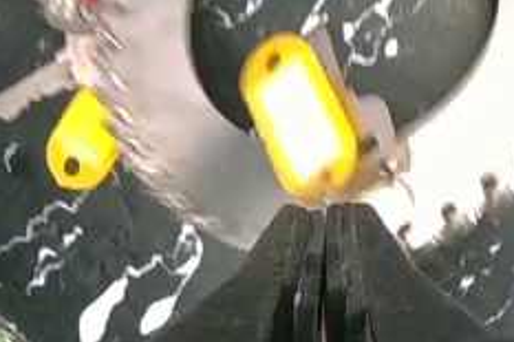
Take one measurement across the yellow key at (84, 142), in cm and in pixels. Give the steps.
True size ≈ 2.2 cm
Opposite edges: (54, 128), (115, 158)
Size in pixels = √((115 - 54)² + (158 - 128)²) = 68 px
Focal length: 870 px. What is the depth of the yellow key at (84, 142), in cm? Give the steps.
Depth = focal length × true size / size in pixels = 870 × 2.2 / 68 = 28.1 cm
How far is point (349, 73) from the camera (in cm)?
26.2
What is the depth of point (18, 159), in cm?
27.6
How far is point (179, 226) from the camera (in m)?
0.269
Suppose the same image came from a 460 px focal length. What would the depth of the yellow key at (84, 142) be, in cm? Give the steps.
Depth = focal length × true size / size in pixels = 460 × 2.2 / 68 = 14.9 cm
